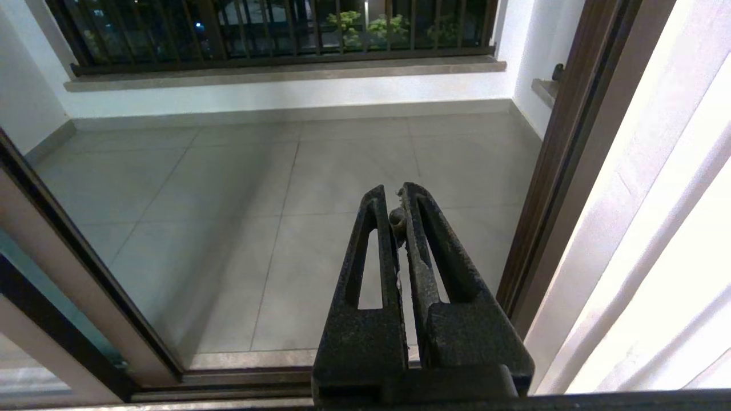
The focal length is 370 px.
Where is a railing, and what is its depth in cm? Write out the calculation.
Position in the image: (130, 36)
Endpoints: (65, 37), (490, 37)
Apparent size = 490 - 65 = 425 px
True size: about 257.2 cm
Distance = focal length * true size / apparent size = 370 * 257.2 / 425 = 223.9 cm
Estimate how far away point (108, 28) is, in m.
2.197
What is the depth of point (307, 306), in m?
1.227
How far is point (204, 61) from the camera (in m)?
2.347
